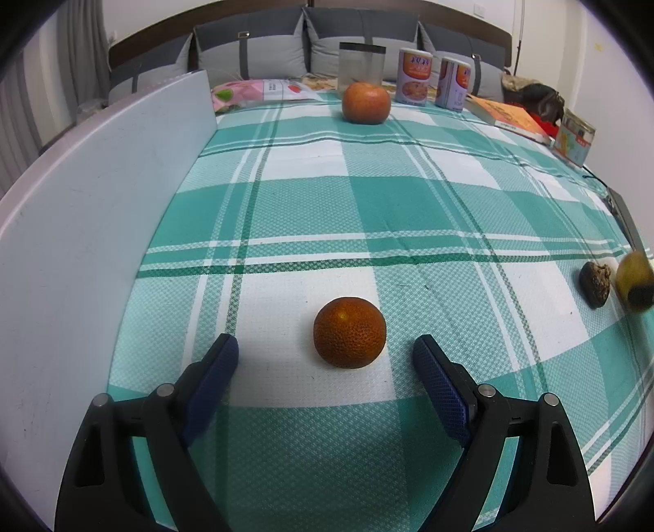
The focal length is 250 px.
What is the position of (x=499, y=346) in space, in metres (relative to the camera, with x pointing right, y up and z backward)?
(0.097, -0.042, -0.110)

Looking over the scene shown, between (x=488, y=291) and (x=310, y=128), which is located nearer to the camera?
(x=488, y=291)

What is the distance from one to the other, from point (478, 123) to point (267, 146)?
41.3 centimetres

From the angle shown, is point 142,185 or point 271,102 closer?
point 142,185

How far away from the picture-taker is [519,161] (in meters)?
0.266

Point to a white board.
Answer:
[82, 229]

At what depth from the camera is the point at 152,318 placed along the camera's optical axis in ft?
0.406

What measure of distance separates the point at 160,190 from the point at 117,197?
0.061 meters

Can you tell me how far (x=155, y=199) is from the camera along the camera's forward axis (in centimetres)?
16.9

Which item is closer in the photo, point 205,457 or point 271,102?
point 205,457

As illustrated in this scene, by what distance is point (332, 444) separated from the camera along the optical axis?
88mm

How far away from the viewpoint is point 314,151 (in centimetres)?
23.9

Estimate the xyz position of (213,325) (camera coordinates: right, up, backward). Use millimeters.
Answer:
(-58, -29, -123)

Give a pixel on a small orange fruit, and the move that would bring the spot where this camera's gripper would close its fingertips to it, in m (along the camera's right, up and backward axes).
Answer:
[350, 332], offset (0.010, 0.011, 0.035)

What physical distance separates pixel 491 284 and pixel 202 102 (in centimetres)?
35.9

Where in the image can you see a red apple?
(366, 102)

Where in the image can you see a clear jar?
[362, 61]

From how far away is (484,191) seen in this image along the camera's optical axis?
8.01 inches

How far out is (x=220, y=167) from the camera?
0.227m

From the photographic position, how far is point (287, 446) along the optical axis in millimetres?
87
